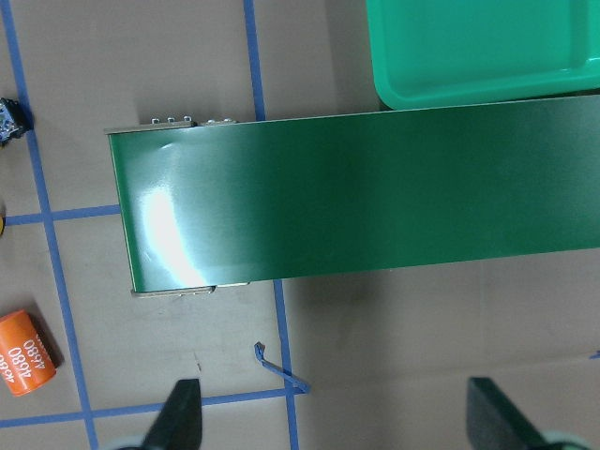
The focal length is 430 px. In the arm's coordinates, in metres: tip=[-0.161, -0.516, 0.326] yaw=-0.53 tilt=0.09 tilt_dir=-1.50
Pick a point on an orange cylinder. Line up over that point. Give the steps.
Orange cylinder: at (28, 367)
Where the gripper would land: (301, 238)
Error right in the image ~ -0.288 m
Error up in the image ~ -0.141 m
Image right, in the arm's axes = (cos(yaw), sin(yaw)) = (cos(-0.53), sin(-0.53)) = (0.863, -0.506)
Image up, in the arm's axes = (-sin(yaw), cos(yaw)) = (0.506, 0.863)
Move = error right * image right + error up * image up = -0.288 * (0.863, -0.506) + (-0.141) * (0.506, 0.863) = (-0.320, 0.024) m
Target = tip + move = (-0.161, -0.516) + (-0.320, 0.024) = (-0.481, -0.492) m
Distance to move = sqrt((-0.320)**2 + 0.024**2) = 0.321 m
Lined up before the move (within 0.02 m)? 0.321 >= 0.02, so no
